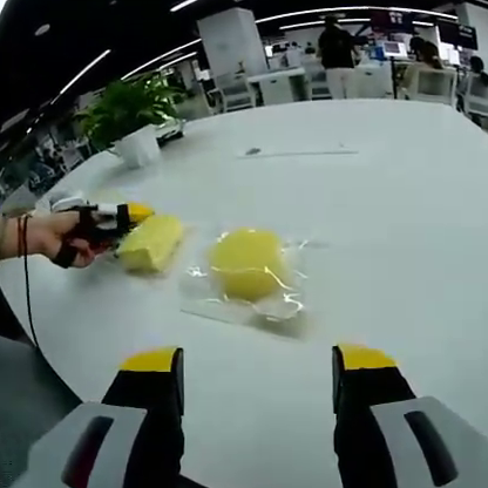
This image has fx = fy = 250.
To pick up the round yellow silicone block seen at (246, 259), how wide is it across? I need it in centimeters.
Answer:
approximately 7.2 cm
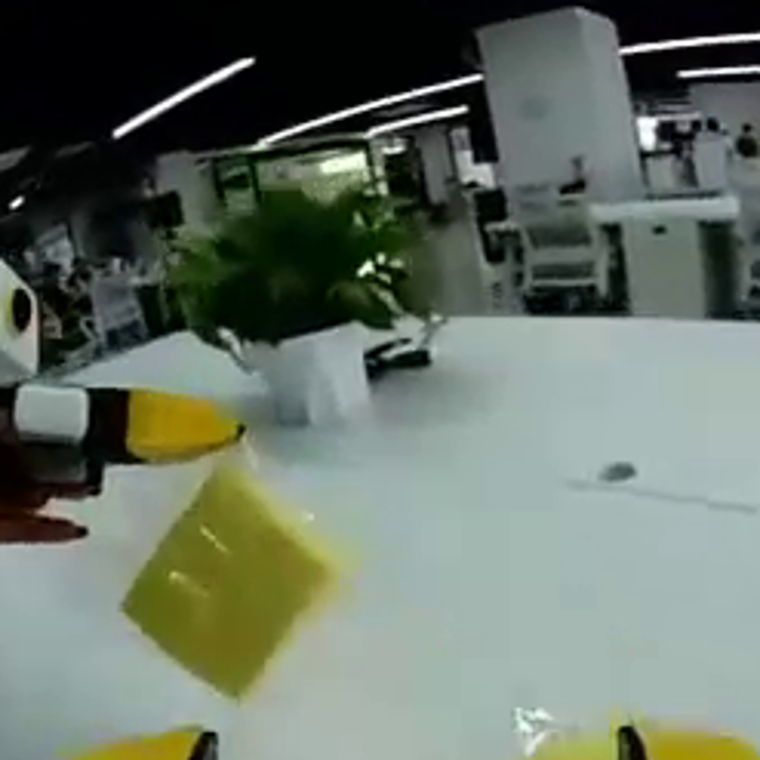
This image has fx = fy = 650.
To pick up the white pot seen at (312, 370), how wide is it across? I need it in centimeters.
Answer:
approximately 13.8 cm
